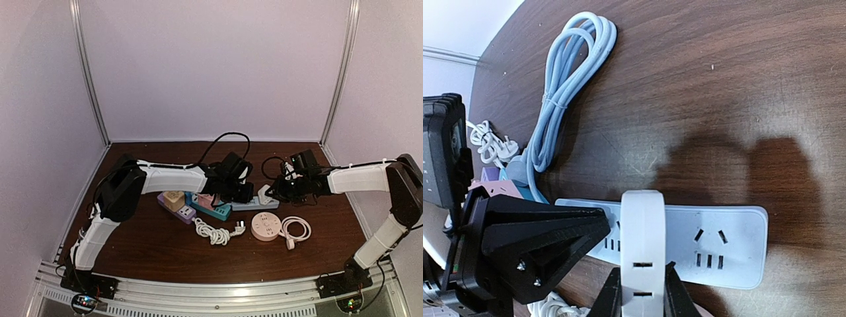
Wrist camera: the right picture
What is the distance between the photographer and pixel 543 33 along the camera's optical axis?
0.28 meters

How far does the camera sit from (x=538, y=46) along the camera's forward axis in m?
0.29

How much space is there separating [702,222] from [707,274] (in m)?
0.03

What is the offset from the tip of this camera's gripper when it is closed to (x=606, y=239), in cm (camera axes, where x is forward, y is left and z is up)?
(6.1, 2.5, -0.5)

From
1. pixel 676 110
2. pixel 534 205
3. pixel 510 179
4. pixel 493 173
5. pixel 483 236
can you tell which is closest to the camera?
pixel 483 236

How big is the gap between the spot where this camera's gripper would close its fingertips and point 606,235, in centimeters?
5.3

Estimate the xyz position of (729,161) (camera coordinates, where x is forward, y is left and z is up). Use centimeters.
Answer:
(13.2, -5.7, -0.3)

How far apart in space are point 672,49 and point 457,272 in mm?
201

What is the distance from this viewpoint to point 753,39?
120 mm

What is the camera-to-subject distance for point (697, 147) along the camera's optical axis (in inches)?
5.68

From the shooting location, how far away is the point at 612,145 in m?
0.19

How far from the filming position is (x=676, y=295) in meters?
0.07

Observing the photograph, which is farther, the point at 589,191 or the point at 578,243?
the point at 589,191

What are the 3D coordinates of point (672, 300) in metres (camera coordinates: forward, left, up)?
(0.064, -0.012, -0.048)

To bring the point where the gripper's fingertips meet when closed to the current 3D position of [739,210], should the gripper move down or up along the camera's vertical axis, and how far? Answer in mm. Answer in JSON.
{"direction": "up", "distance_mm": 25}

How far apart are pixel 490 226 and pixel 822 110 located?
8.02 inches

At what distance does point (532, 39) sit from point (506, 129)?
15.9cm

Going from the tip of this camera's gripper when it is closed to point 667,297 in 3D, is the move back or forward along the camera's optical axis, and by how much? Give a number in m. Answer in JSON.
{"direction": "back", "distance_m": 0.025}

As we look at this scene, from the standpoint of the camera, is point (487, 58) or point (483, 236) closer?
point (483, 236)

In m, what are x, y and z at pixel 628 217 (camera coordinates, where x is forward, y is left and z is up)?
(0.077, 0.003, -0.021)

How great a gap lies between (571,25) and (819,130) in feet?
0.75

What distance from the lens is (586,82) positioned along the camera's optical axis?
21.2 centimetres

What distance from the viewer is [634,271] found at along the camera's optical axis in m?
0.07

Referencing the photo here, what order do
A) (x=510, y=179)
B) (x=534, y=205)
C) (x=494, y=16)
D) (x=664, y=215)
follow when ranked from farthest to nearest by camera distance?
(x=494, y=16) > (x=510, y=179) > (x=534, y=205) > (x=664, y=215)

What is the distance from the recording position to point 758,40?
118mm

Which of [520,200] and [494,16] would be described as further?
[494,16]

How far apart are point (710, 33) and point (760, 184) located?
0.11 meters
